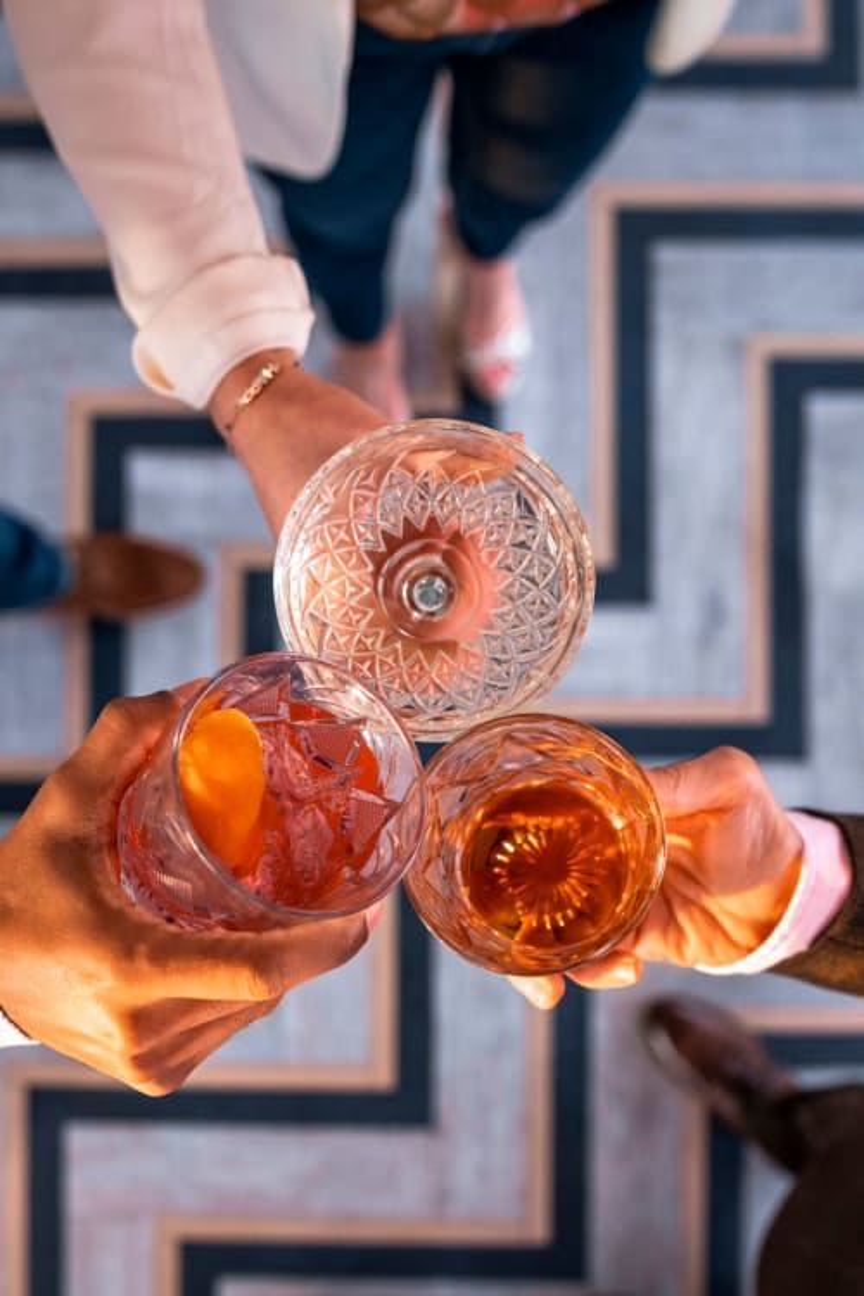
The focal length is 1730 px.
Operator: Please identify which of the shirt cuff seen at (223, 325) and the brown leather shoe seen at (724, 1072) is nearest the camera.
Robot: shirt cuff
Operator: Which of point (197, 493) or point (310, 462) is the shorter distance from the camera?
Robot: point (310, 462)
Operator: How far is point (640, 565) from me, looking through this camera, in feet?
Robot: 5.5
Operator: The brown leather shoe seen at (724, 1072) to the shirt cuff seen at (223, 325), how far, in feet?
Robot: 2.9
